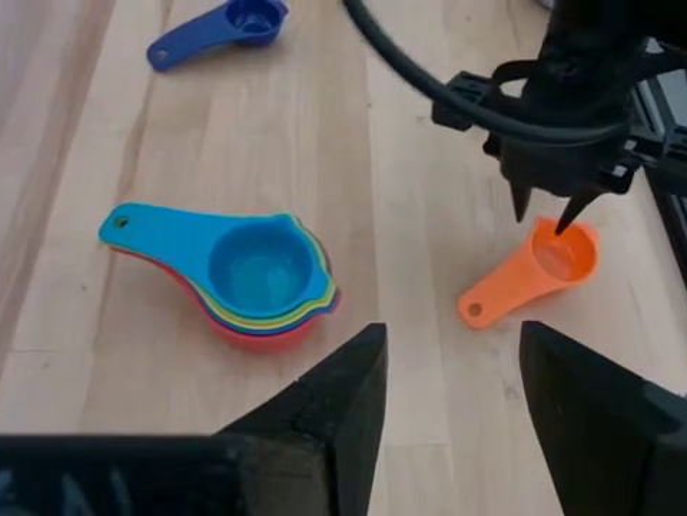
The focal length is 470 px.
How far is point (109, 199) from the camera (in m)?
0.340
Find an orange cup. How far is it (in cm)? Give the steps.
Pixel: (550, 264)
Opposite edges: (484, 328), (584, 225)
Apparent size = √((584 − 484)² + (328 − 225)²) = 144 px
True size ≈ 12.4 cm
Distance from the camera = focal length × true size ÷ apparent size = 470 × 12.4 ÷ 144 = 40.5 cm
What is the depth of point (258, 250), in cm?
29.5
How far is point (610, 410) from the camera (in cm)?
6.6
